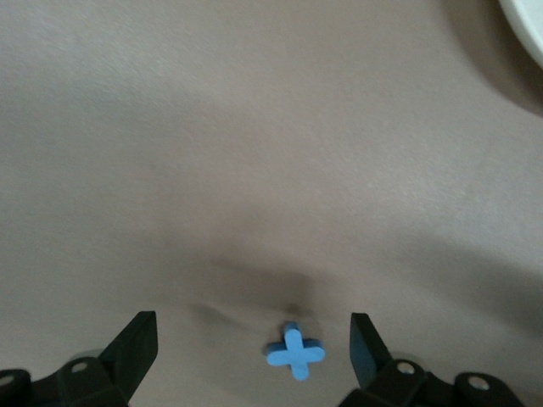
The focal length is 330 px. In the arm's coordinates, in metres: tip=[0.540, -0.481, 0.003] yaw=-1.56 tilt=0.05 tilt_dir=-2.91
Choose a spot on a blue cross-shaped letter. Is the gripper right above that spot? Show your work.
Blue cross-shaped letter: pixel (299, 352)
Spot straight below the gripper: (254, 321)
Gap right in the picture: about 0.023 m
Gap up in the picture: about -0.014 m
Picture right, in the arm's axes = (cos(yaw), sin(yaw)) = (cos(-1.56), sin(-1.56)) = (0.011, -1.000)
Picture up, in the arm's axes = (-sin(yaw), cos(yaw)) = (1.000, 0.011)
Move = gap right * picture right + gap up * picture up = 0.023 * (0.011, -1.000) + (-0.014) * (1.000, 0.011) = (-0.014, -0.023) m
Target = tip + move = (0.540, -0.481) + (-0.014, -0.023) = (0.526, -0.504) m
Distance to move = sqrt((-0.014)^2 + (-0.023)^2) = 0.027 m
Lined up (within 0.02 m)? 0.027 >= 0.02, so no
